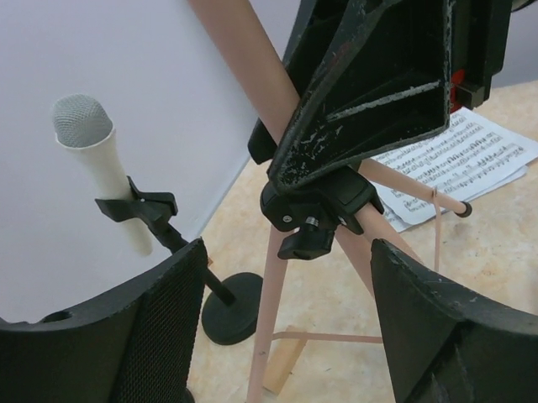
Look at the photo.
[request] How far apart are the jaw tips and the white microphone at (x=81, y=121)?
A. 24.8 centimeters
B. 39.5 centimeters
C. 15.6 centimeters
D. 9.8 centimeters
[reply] A
